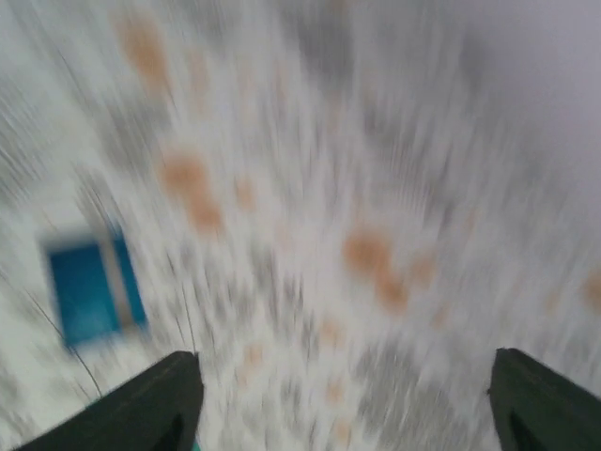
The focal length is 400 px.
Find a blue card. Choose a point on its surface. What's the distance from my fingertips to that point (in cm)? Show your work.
Where the fingertips would meet: at (349, 372), depth ≈ 9.5 cm
Blue card: at (100, 309), depth ≈ 29.6 cm
Ahead = object depth - fingertip depth = 29.6 - 9.5 = 20.1 cm
Right of the fingertips ≈ -18.0 cm
Down from the fingertips ≈ 2.6 cm
Total distance = √(ahead² + right² + down²) = √(20.1² + (-18.0)² + 2.6²) = 27.1 cm
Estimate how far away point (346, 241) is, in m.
0.377
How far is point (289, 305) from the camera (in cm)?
33.8
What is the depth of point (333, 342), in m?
0.337
